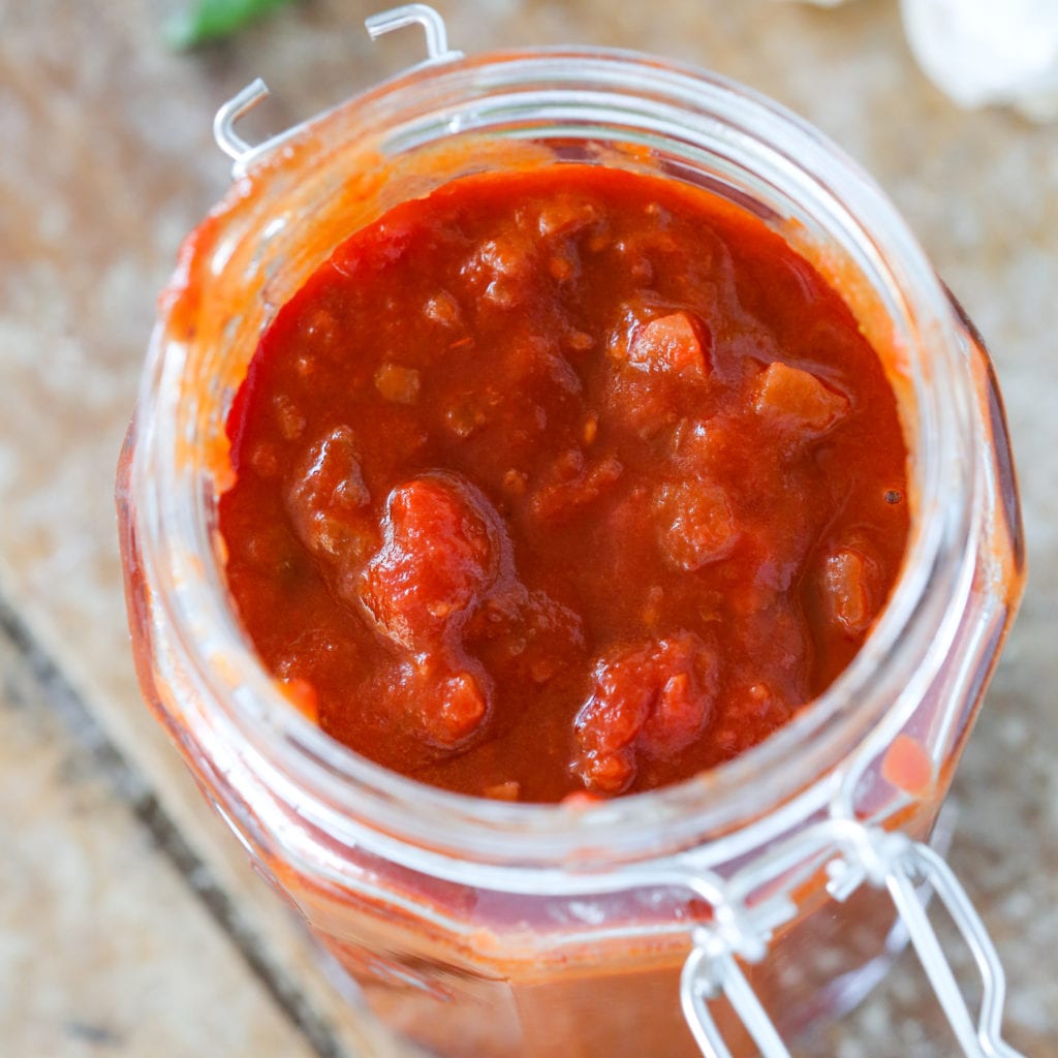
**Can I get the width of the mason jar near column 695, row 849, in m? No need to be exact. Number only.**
0.10

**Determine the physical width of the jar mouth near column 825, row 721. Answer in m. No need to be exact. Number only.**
0.10

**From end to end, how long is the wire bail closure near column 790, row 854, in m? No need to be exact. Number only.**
0.13

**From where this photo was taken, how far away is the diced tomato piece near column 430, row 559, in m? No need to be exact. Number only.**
0.26

